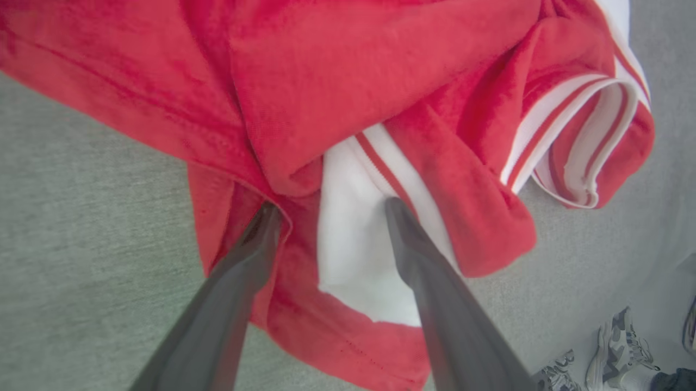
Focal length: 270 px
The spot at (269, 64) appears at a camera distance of 9.0 cm.
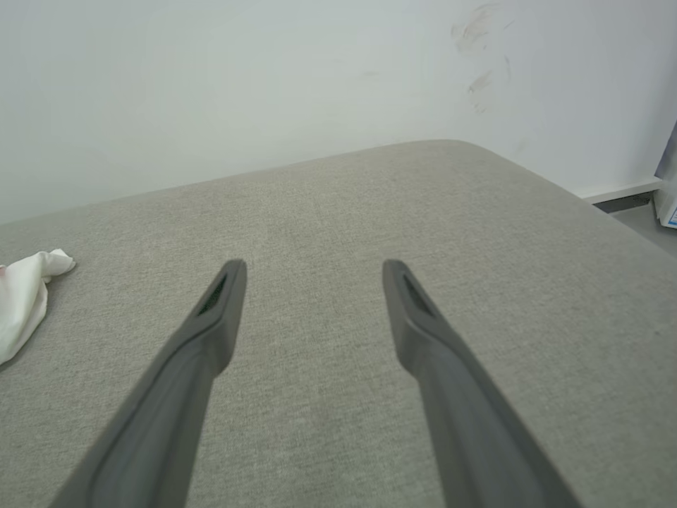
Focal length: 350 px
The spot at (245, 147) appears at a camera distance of 58.6 cm.
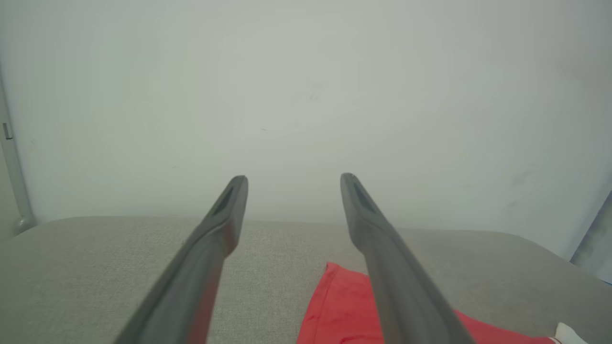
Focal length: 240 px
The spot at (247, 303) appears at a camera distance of 27.6 cm.
